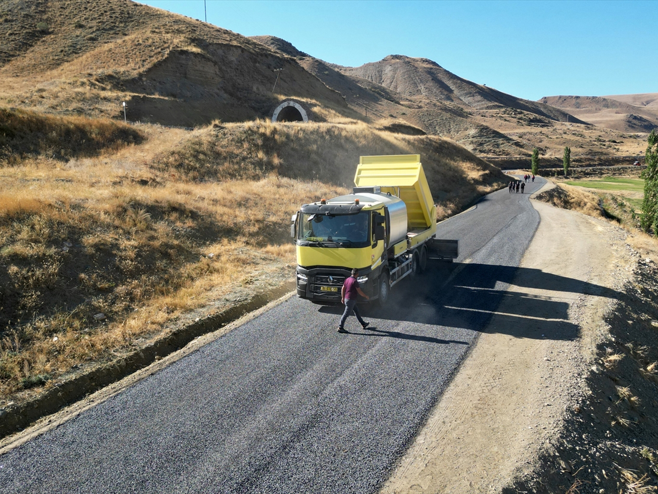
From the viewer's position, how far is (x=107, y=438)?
667 centimetres

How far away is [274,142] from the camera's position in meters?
35.4

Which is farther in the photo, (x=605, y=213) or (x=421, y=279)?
(x=605, y=213)

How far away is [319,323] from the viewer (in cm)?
1118

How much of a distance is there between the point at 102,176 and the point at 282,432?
1908 cm

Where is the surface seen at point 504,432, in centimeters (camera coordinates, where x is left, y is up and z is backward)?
(-282, -297, -682)

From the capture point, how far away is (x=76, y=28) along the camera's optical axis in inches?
2232

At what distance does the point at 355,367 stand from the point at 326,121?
47600mm

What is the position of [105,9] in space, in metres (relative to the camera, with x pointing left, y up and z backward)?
(34.05, 36.13, -62.93)

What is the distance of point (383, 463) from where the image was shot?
6074 millimetres

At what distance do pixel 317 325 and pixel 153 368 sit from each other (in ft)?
13.4

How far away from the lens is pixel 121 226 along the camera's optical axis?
15.4 meters

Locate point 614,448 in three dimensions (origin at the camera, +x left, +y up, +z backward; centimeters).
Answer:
(-470, -332, -705)

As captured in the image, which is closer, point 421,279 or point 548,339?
point 548,339

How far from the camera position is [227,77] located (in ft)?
192

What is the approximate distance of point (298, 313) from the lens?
11.9m

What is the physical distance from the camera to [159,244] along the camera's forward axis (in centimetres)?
1515

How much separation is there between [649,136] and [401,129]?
3732cm

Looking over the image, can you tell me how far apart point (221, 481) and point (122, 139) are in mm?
30590

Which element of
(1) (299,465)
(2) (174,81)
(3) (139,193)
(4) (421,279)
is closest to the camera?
(1) (299,465)

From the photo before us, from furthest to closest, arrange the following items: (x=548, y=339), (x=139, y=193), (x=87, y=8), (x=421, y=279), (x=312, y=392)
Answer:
(x=87, y=8)
(x=139, y=193)
(x=421, y=279)
(x=548, y=339)
(x=312, y=392)

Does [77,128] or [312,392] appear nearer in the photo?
[312,392]

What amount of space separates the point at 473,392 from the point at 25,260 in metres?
12.0
